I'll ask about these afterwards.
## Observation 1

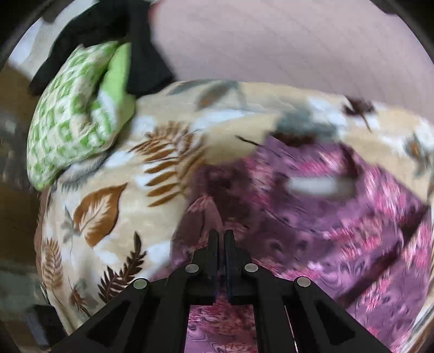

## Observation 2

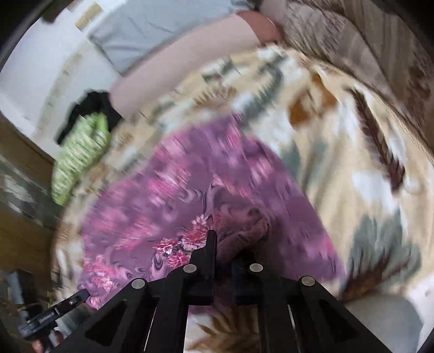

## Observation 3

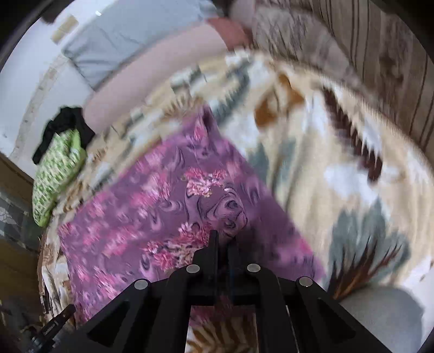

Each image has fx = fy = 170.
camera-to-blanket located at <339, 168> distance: 151 mm.
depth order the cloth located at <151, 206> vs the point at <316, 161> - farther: The cloth located at <151, 206>.
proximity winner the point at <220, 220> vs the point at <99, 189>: The point at <220, 220>.
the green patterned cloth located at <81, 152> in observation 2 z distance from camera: 500 mm.
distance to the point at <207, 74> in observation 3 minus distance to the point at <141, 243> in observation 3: 230 mm.
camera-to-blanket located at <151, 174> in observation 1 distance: 227 mm.
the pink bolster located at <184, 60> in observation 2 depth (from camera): 438 mm.
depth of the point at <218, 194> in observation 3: 186 mm.
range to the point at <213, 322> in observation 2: 150 mm.
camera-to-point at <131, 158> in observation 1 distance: 253 mm.
